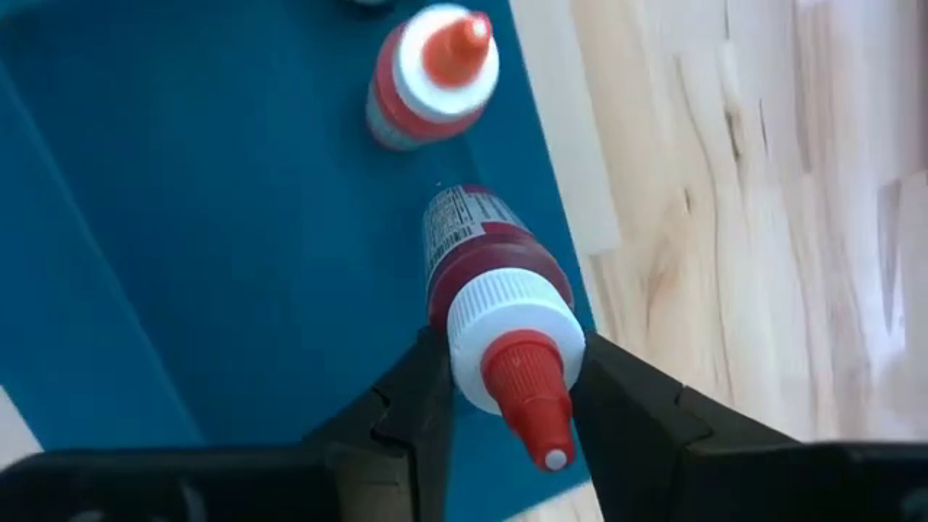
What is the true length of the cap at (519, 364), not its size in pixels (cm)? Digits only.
2.5

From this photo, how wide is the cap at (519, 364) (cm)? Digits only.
1.2

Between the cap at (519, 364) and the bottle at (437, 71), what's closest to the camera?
cap

